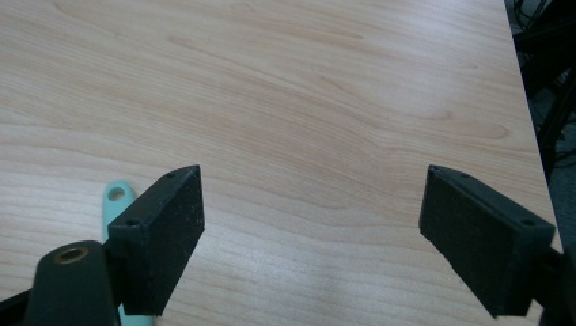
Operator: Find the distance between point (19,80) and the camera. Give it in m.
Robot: 0.182 metres
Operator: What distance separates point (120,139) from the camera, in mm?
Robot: 171 millimetres
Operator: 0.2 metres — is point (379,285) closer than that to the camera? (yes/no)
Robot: Yes
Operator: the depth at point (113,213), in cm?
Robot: 14.4 centimetres
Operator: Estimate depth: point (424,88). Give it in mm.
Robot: 223 millimetres
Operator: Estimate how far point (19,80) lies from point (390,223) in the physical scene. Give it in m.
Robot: 0.241 metres
